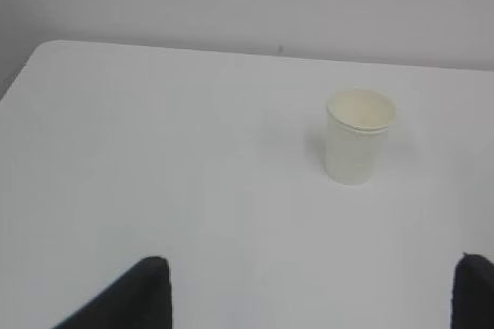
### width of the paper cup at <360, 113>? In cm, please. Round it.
Around 6 cm, I'd say.

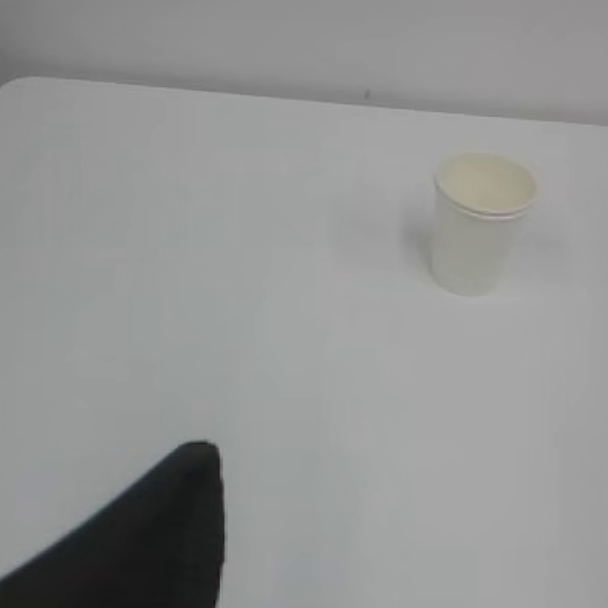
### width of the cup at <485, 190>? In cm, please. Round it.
Around 6 cm, I'd say.

